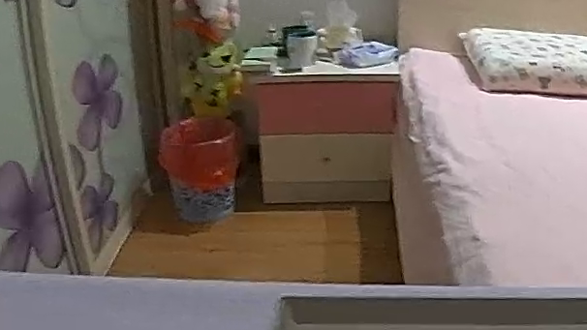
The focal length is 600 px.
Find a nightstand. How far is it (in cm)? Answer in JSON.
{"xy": [327, 118], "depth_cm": 185.9}
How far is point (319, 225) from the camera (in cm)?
190.7
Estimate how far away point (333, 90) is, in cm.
181.5
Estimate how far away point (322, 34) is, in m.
1.957
